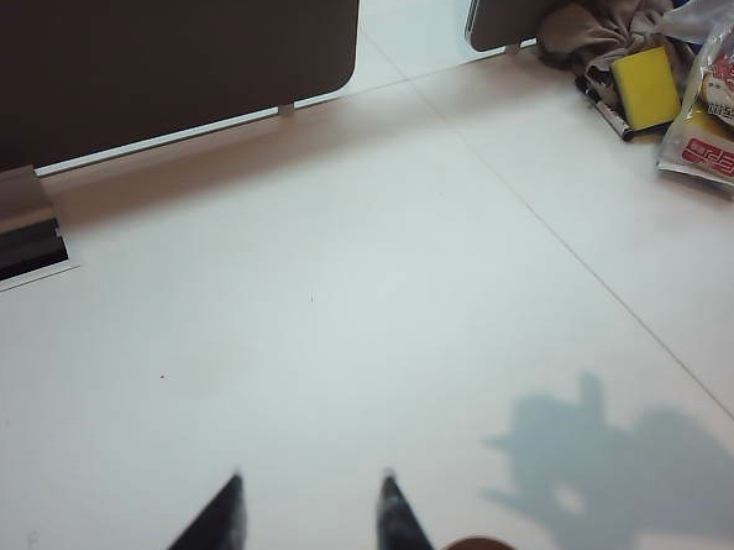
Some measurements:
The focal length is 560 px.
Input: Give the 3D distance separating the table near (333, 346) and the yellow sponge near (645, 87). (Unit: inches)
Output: 23.3 inches
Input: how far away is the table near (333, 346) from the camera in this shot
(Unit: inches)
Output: 22.5 inches
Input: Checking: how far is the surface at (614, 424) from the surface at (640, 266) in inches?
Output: 8.6 inches
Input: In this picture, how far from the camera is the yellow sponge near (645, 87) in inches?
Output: 31.4 inches
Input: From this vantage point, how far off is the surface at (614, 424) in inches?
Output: 21.2 inches
